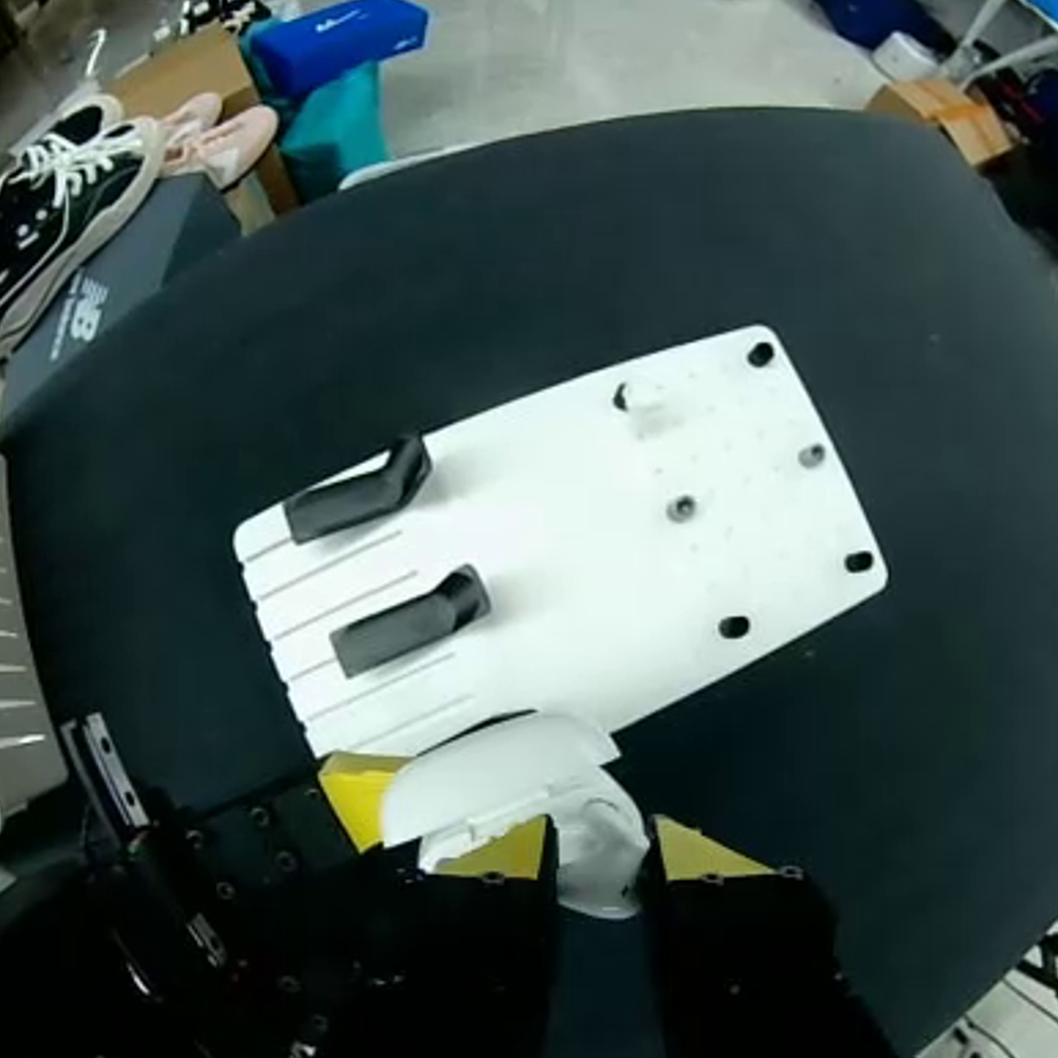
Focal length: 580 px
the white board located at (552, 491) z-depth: 26.0 cm
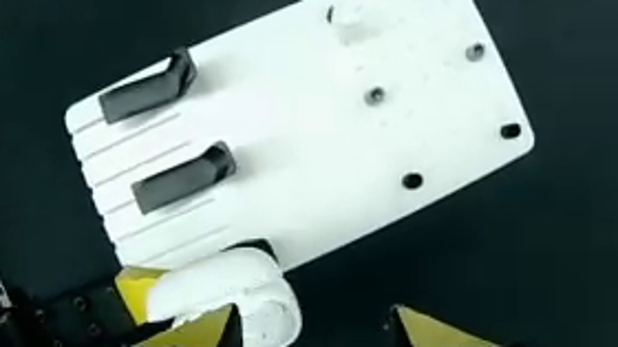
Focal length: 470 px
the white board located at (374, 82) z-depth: 30.7 cm
